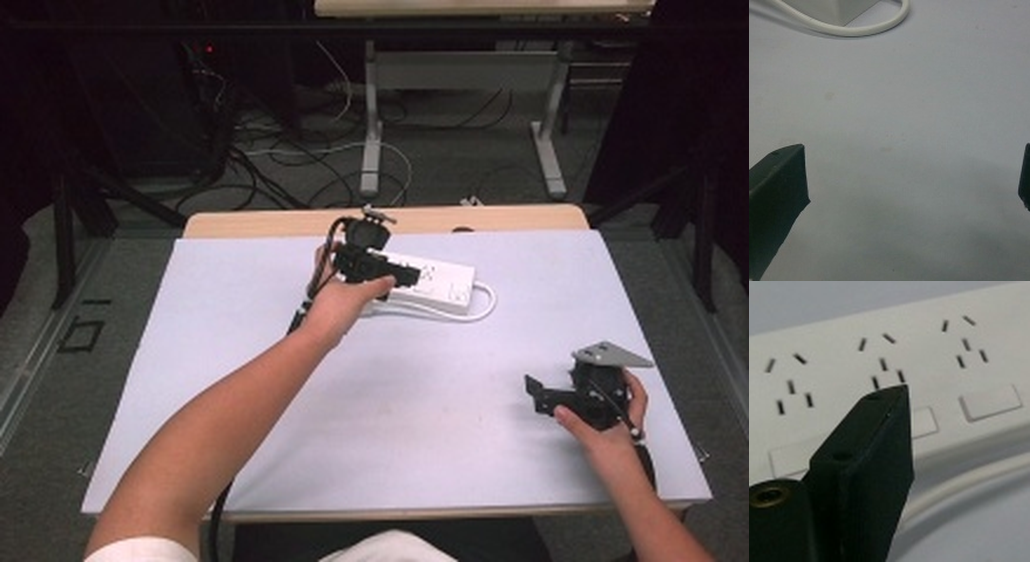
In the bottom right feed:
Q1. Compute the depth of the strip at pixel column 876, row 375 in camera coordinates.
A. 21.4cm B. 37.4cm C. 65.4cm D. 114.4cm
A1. A

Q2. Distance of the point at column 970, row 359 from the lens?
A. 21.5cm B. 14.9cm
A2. A

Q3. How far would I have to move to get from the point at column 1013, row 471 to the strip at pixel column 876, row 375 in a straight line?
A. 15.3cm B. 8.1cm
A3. B

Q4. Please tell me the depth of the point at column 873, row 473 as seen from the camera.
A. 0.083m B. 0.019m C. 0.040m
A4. A

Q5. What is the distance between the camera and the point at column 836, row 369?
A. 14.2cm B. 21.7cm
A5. B

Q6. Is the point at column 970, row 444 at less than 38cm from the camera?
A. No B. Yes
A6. B

